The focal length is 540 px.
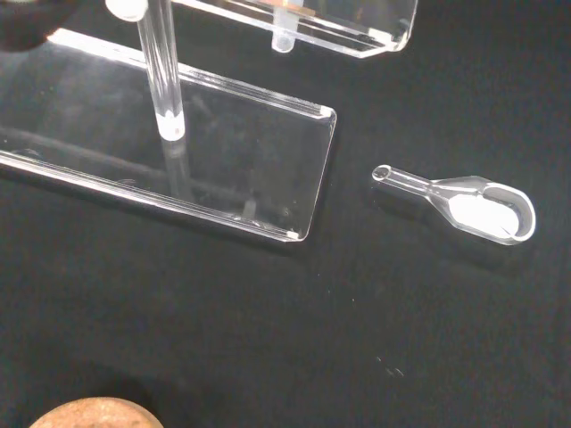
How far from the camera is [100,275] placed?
0.31 metres

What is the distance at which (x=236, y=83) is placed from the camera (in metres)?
0.36

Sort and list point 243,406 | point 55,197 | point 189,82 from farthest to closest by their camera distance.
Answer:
1. point 189,82
2. point 55,197
3. point 243,406

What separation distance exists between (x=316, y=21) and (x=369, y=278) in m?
0.20

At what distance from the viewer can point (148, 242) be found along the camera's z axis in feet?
1.06

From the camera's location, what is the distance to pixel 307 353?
31.4 centimetres

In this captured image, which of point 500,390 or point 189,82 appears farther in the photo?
point 189,82

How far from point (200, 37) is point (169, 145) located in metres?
0.08

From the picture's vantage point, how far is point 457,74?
39.1 cm

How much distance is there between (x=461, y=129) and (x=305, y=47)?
0.12 m

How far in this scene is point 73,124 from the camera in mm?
338

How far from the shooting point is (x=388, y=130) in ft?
1.21

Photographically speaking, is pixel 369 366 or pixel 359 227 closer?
pixel 369 366

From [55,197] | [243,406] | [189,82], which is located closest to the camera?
[243,406]

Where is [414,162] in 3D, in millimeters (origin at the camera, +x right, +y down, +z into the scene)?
(84, -35, 363)

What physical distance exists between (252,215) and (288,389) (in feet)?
0.34

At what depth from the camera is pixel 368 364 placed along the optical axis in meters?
0.32

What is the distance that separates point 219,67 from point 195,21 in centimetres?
3.9

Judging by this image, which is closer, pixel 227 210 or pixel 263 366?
pixel 263 366

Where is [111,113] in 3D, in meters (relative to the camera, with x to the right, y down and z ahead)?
(-0.110, -0.064, 0.344)

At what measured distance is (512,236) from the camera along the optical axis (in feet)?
1.13

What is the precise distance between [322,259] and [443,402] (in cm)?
10.7

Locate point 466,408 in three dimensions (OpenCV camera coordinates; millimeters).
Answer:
(102, 112, 316)
